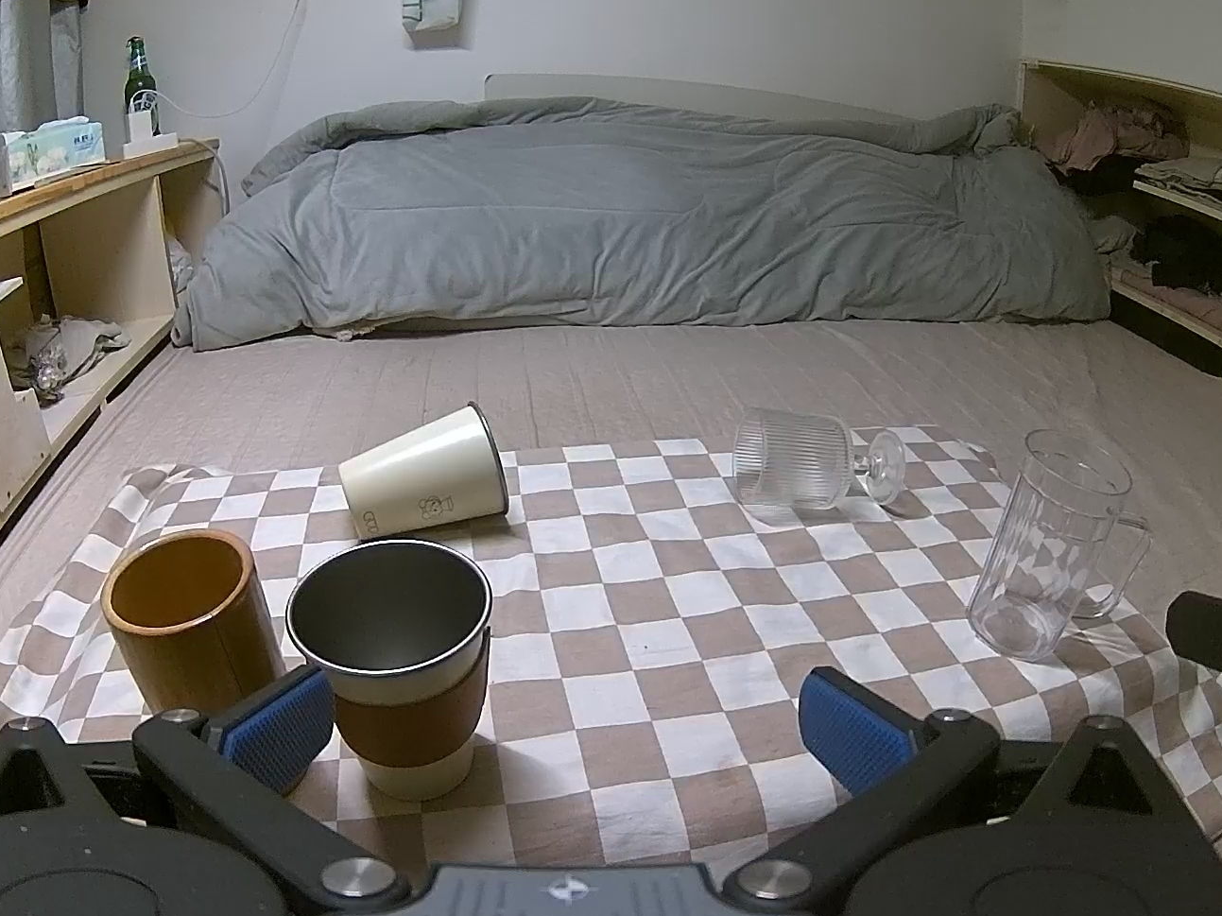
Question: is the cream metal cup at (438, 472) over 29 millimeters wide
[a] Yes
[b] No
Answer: [a] Yes

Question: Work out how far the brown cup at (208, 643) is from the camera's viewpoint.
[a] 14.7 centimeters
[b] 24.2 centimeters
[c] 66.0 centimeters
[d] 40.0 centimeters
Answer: [b] 24.2 centimeters

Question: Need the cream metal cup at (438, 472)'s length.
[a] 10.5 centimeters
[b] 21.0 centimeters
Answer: [a] 10.5 centimeters

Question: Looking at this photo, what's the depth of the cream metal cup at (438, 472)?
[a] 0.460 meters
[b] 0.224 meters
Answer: [a] 0.460 meters

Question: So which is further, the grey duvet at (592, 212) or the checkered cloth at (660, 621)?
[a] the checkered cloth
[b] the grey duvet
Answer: [b] the grey duvet

